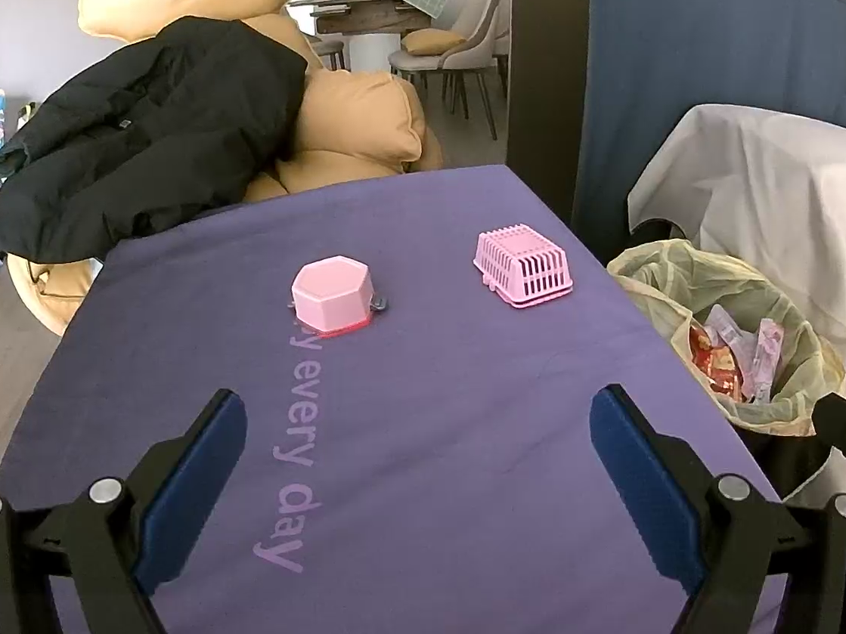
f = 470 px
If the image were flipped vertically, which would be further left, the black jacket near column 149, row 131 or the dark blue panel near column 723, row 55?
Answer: the black jacket
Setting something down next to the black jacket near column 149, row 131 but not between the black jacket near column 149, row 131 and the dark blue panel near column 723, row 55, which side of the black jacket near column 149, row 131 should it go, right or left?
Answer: left
